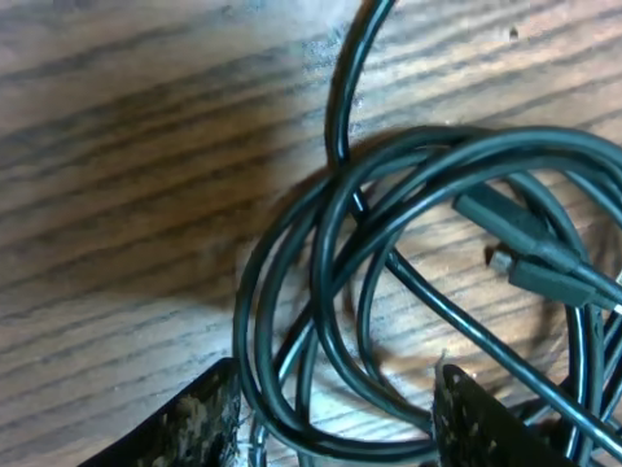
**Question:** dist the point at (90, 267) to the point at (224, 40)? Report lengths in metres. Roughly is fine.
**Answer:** 0.06 meters

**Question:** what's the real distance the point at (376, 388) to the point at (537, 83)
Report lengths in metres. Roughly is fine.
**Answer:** 0.10 meters

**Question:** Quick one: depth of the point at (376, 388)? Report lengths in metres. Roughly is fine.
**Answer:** 0.12 meters

